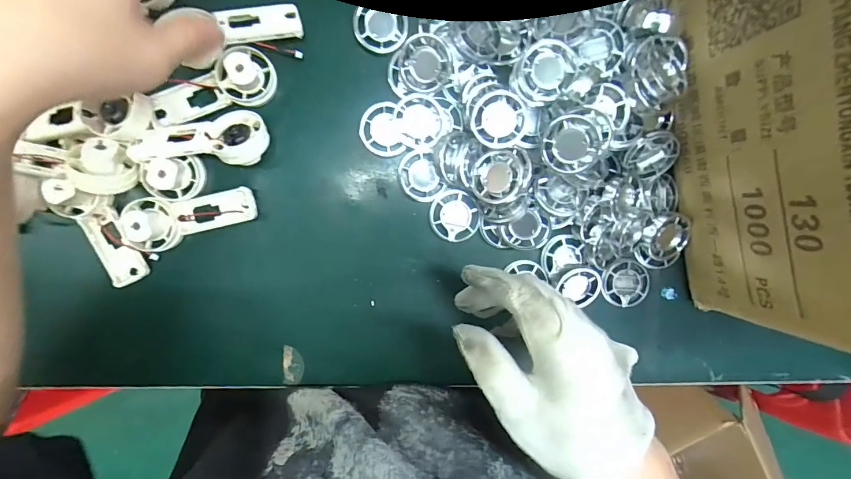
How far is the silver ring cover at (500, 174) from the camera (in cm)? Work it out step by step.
Endpoints: (471, 178), (527, 178)
Actual span ≈ 4.1 cm
Span in pixels = 527 - 471 = 56 px
Focal length ≈ 400 px
Distance = focal length · actual span / span in pixels = 400 · 4.1 / 56 = 29.3 cm
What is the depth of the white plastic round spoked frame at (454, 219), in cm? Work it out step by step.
Endpoints: (454, 189), (454, 242)
Actual span ≈ 4.1 cm
Span in pixels = 242 - 189 = 53 px
Distance = focal length · actual span / span in pixels = 400 · 4.1 / 53 = 30.9 cm
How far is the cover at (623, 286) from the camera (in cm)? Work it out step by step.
Endpoints: (626, 258), (626, 307)
Actual span ≈ 4.0 cm
Span in pixels = 307 - 258 = 49 px
Distance = focal length · actual span / span in pixels = 400 · 4.0 / 49 = 32.7 cm
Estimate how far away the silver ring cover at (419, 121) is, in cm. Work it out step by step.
Endpoints: (418, 94), (418, 149)
Actual span ≈ 4.1 cm
Span in pixels = 149 - 94 = 55 px
Distance = focal length · actual span / span in pixels = 400 · 4.1 / 55 = 29.8 cm
